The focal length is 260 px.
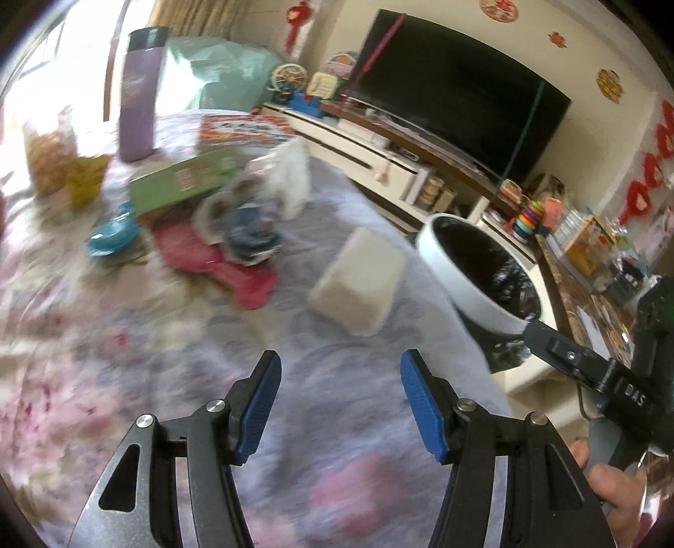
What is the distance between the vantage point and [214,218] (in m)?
0.159

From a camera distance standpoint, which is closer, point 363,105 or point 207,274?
point 207,274

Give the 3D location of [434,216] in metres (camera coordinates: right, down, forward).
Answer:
(0.119, -0.093, 0.307)

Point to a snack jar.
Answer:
[49,152]

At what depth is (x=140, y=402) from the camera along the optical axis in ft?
0.321

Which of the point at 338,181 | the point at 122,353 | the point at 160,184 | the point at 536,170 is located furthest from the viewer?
the point at 536,170

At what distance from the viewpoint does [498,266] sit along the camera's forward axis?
0.350 metres

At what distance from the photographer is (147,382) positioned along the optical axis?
0.106 meters

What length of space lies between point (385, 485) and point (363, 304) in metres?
0.111

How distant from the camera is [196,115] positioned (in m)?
0.385

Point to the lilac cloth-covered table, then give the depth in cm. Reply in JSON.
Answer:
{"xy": [211, 358], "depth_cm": 13.1}

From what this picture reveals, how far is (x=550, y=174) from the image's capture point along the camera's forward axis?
1007 millimetres

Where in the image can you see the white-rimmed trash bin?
(476, 278)

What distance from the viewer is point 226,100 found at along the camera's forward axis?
112.9 cm

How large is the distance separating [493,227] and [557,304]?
68.4 cm

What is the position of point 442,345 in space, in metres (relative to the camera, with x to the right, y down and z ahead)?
(0.081, 0.045, 0.193)

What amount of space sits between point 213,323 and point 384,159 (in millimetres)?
1304

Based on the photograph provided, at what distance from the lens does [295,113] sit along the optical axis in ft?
4.257

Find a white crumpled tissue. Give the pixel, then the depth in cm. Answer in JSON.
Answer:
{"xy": [291, 177], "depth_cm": 22.2}

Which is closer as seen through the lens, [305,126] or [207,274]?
[207,274]

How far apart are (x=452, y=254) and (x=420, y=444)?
0.986 feet

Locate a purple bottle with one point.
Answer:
[139,93]

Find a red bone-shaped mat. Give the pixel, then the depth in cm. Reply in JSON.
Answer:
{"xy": [219, 266], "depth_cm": 16.2}
